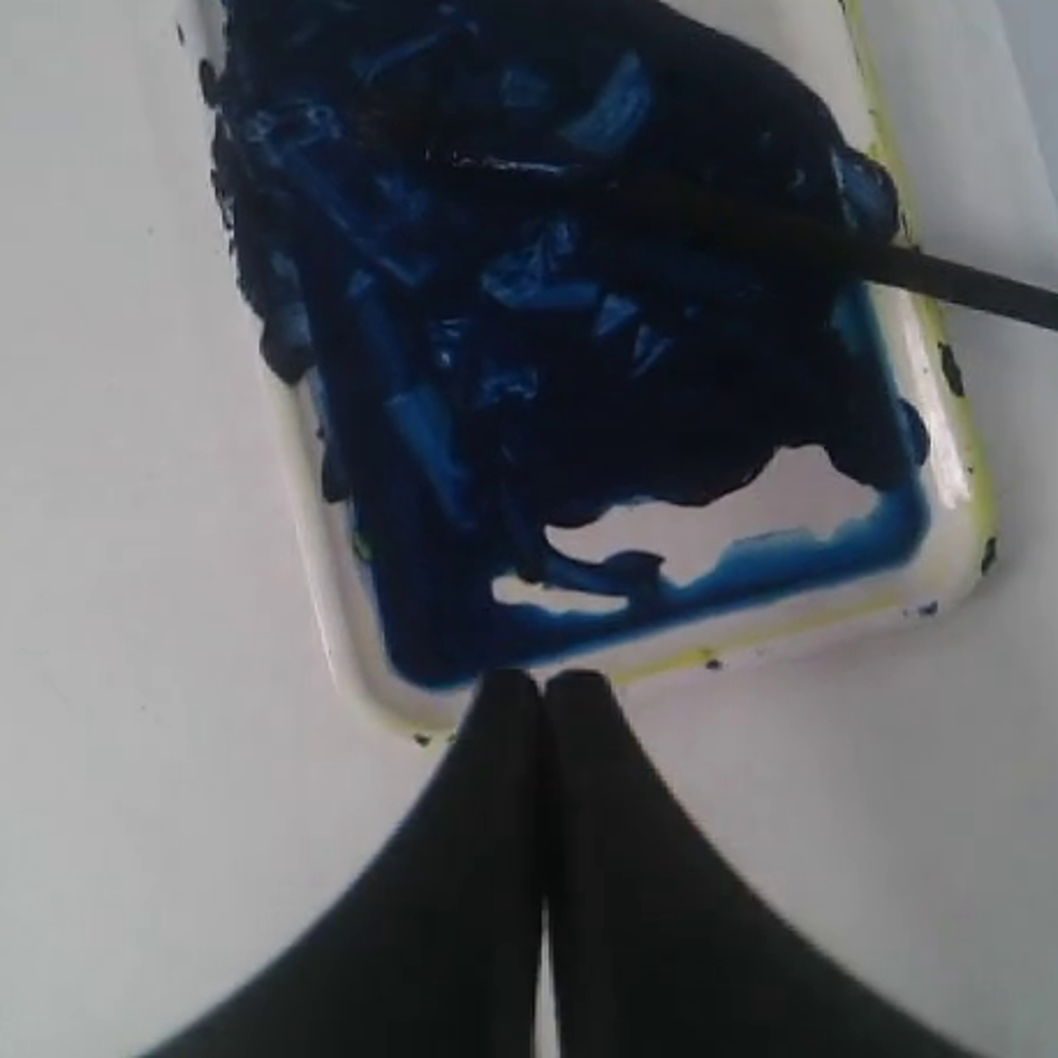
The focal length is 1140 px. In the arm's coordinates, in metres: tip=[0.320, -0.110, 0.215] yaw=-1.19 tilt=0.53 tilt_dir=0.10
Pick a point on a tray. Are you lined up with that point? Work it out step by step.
Tray: at (327, 619)
Going straight down, the gripper lands at: (417, 670)
Offset right in the image ≈ -0.025 m
Offset up in the image ≈ 0.014 m
Image right, in the arm's axes = (cos(yaw), sin(yaw)) = (cos(-1.19), sin(-1.19)) = (0.372, -0.928)
Image up, in the arm's axes = (-sin(yaw), cos(yaw)) = (0.928, 0.372)
Move = offset right × image right + offset up × image up = -0.025 × (0.372, -0.928) + 0.014 × (0.928, 0.372) = (0.004, 0.028) m
Target = tip + move = (0.320, -0.110) + (0.004, 0.028) = (0.324, -0.082) m
Distance to move = √(0.004² + 0.028²) = 0.028 m
Lined up (within 0.02 m)? 0.028 ≥ 0.02, so no
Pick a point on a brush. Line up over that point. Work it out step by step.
Brush: at (1040, 304)
Going straight down, the gripper lands at: (417, 670)
Offset right in the image ≈ 0.177 m
Offset up in the image ≈ 0.106 m
Image right, in the arm's axes = (cos(yaw), sin(yaw)) = (cos(-1.19), sin(-1.19)) = (0.372, -0.928)
Image up, in the arm's axes = (-sin(yaw), cos(yaw)) = (0.928, 0.372)
Move = offset right × image right + offset up × image up = 0.177 × (0.372, -0.928) + 0.106 × (0.928, 0.372) = (0.164, -0.125) m
Target = tip + move = (0.320, -0.110) + (0.164, -0.125) = (0.484, -0.235) m
Distance to move = √(0.164² + (-0.125)²) = 0.206 m
Lined up to begin with (within 0.02 m)? 0.206 ≥ 0.02, so no
